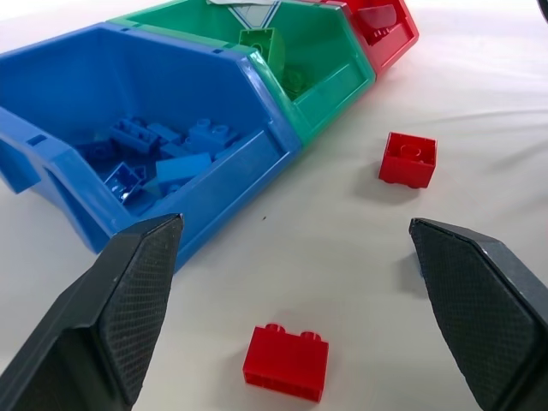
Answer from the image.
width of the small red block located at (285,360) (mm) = 33
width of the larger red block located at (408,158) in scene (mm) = 33
